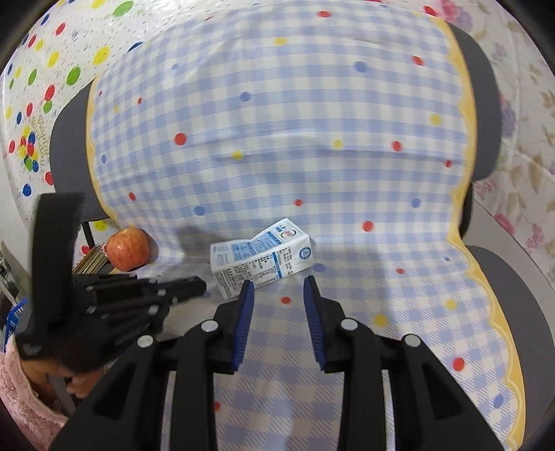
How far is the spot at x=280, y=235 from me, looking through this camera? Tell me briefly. The depth of the spot at x=280, y=235 is 23.7 centimeters.
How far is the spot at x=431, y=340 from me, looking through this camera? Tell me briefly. The depth of the spot at x=431, y=340 is 14.3 centimeters.
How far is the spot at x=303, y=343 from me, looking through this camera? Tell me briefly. The depth of the spot at x=303, y=343 is 16.8 centimeters.
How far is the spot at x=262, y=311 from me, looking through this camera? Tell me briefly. The depth of the spot at x=262, y=311 is 19.8 centimeters.
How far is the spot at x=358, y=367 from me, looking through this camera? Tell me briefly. The depth of the spot at x=358, y=367 is 5.5 centimeters.
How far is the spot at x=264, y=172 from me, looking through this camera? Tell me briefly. The depth of the spot at x=264, y=172 is 23.8 centimeters.
